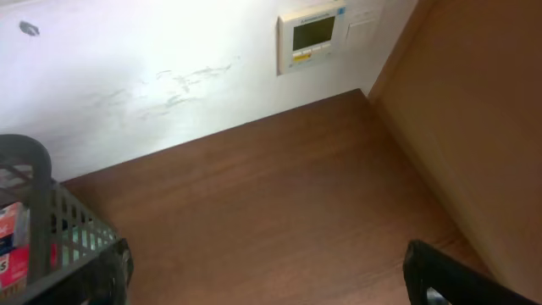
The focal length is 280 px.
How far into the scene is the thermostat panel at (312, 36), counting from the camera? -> Approximately 50.5cm.
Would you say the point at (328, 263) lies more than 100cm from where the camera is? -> No.
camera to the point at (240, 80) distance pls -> Approximately 54.7cm.
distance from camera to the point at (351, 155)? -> Approximately 62.6cm.
